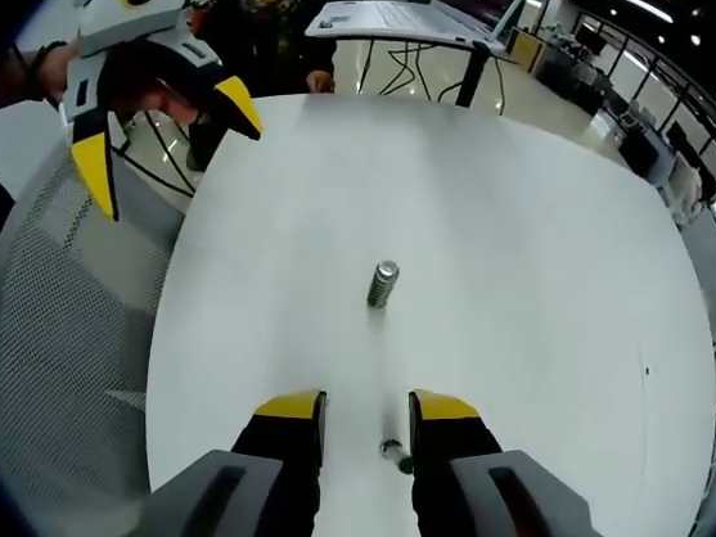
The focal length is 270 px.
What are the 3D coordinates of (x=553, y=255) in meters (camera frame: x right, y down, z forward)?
(0.230, -0.018, 0.262)

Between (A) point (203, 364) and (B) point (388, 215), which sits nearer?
(A) point (203, 364)

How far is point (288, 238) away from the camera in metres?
0.248

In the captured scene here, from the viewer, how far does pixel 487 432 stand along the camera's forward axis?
2.75 inches

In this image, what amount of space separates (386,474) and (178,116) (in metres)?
0.307

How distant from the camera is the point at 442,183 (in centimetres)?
29.7

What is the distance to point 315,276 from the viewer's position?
230 mm

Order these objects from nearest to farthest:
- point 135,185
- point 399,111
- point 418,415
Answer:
point 418,415, point 135,185, point 399,111

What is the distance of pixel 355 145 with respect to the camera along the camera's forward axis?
12.60 inches

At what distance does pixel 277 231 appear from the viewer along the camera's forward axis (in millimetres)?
251

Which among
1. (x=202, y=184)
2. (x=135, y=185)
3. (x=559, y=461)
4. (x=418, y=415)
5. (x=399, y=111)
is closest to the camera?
(x=418, y=415)

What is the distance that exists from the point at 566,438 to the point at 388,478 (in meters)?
0.177

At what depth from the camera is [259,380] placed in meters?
0.186

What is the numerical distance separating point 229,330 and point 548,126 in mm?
3137

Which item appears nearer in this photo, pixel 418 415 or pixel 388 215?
pixel 418 415

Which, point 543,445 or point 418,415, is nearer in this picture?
point 418,415

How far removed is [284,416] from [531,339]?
0.229 m

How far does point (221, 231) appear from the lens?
248 mm

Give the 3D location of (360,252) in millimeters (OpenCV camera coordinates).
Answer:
(2, -14, 245)

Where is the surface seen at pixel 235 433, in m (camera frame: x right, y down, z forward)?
(-0.093, 0.124, 0.164)

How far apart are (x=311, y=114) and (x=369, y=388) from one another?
1.204ft

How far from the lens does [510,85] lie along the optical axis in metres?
2.461

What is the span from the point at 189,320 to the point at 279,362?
0.092m
